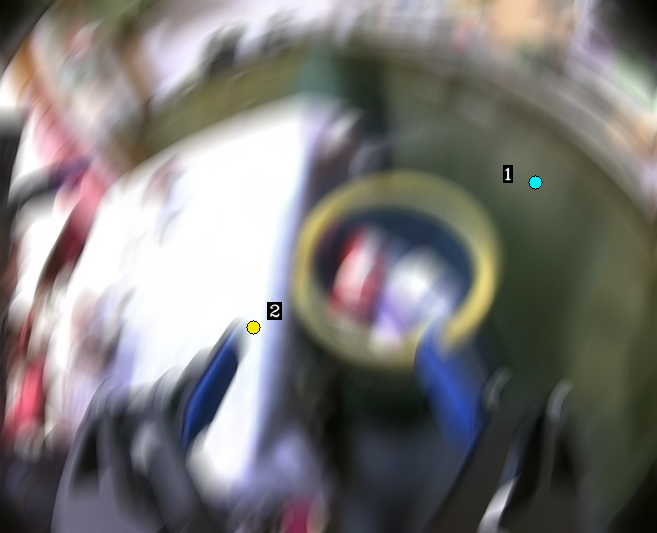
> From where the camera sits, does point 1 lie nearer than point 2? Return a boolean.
false
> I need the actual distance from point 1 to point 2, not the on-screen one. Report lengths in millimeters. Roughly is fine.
Roughly 493 mm in a straight line.
